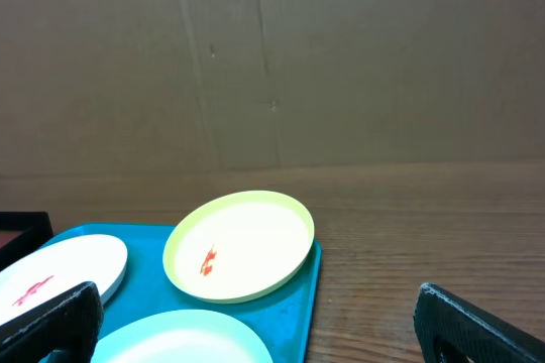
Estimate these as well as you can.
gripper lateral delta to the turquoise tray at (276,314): 2 cm right
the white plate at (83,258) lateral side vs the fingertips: left
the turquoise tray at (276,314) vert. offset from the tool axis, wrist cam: 18 cm down
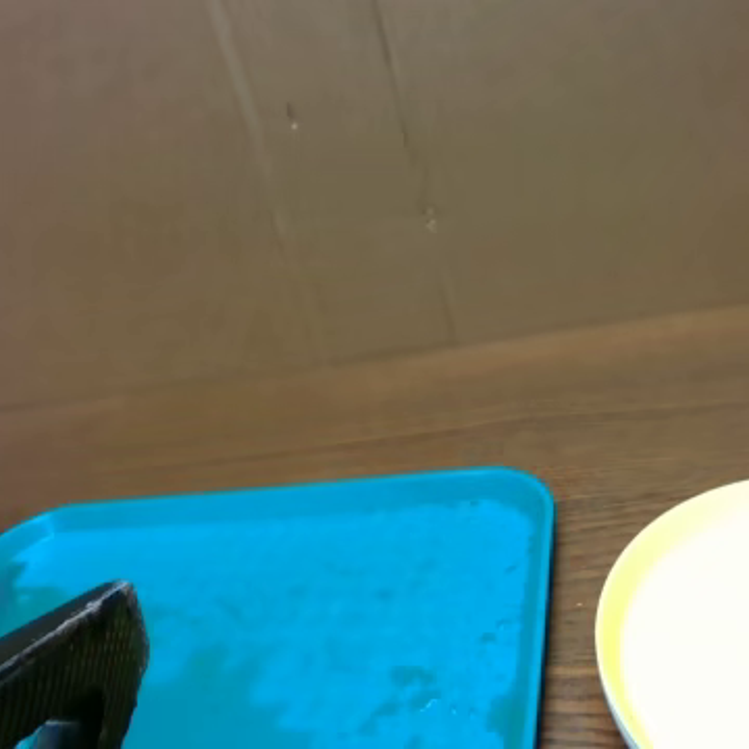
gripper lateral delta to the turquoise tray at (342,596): 7 cm left
